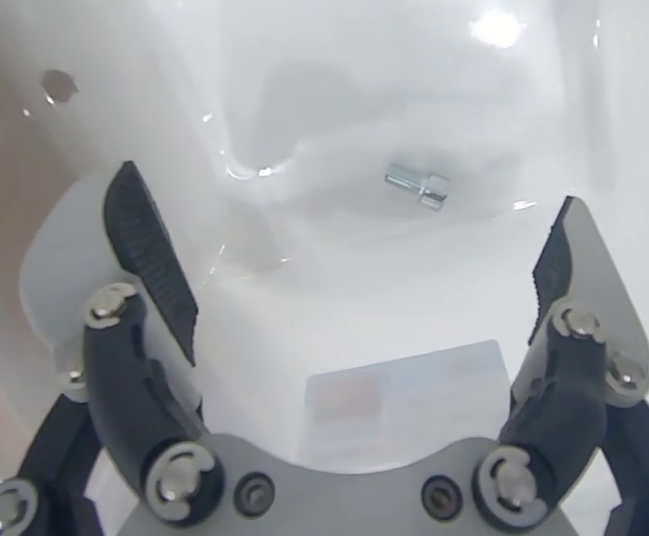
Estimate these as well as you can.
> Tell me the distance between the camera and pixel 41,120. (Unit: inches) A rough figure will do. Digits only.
6
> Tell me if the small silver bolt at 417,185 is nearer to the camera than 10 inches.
yes
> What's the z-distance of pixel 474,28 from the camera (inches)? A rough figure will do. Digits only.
5
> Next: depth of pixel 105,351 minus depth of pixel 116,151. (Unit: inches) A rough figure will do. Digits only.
-3
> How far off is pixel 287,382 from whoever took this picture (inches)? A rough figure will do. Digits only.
10
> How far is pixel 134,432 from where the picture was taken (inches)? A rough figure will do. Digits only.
3
